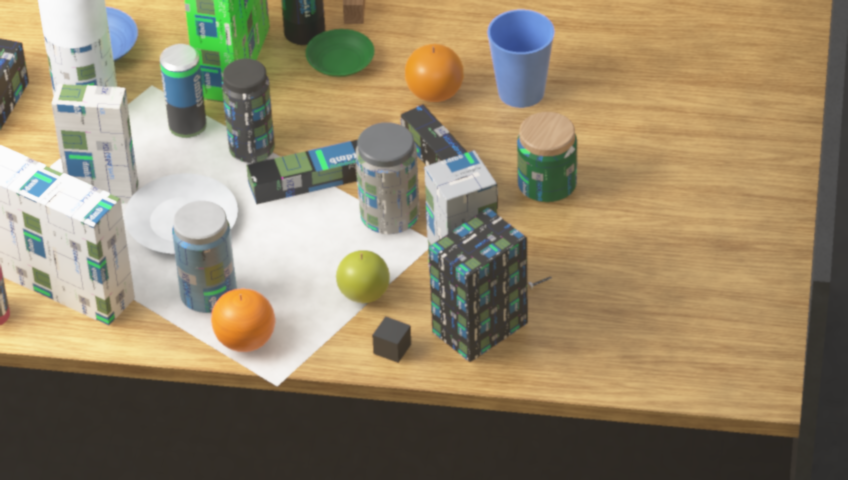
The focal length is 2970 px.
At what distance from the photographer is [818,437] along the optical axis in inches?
187.76

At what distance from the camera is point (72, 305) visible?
12.667 feet

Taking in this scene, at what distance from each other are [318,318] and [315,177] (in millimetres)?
236

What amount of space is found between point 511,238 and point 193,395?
50.55 inches

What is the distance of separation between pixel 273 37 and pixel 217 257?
54.6 cm

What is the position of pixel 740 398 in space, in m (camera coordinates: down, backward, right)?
(0.199, -3.726, 0.397)

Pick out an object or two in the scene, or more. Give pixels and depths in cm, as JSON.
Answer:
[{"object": "plate", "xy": [165, 202], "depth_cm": 399.5}, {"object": "bowl", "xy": [340, 52], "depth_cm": 419.7}]

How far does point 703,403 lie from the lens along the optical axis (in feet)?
12.213

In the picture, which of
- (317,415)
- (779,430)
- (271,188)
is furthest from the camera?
(317,415)

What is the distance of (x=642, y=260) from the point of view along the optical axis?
153.52 inches

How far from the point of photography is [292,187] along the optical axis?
3988mm

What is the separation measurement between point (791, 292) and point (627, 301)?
0.213 metres

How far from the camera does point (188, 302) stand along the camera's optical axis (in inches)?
151.40

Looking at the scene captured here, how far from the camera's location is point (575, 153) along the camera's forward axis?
3.942 metres

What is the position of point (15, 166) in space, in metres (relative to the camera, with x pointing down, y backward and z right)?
(-0.094, -3.792, -0.521)

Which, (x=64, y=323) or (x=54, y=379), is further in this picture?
(x=54, y=379)

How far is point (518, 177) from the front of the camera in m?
3.982

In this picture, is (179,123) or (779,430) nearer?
(779,430)
